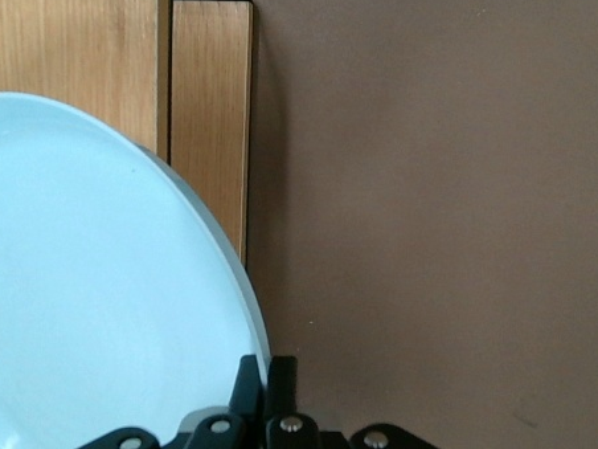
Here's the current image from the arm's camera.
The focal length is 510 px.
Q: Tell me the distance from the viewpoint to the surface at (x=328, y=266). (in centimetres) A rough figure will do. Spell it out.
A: Thirty-nine centimetres
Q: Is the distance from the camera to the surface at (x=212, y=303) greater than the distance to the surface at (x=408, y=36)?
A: Nope
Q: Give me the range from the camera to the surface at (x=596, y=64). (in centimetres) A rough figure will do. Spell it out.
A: Thirty-three centimetres
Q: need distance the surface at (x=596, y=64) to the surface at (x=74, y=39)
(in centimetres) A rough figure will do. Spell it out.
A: Thirty-one centimetres
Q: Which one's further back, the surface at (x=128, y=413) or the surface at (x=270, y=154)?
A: The surface at (x=270, y=154)
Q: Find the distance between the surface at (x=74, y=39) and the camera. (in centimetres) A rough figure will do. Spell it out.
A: Twenty-two centimetres
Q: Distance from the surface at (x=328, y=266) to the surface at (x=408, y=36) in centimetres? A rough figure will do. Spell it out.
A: Seventeen centimetres
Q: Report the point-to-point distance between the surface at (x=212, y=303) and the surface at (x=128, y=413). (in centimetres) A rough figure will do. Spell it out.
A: Six centimetres
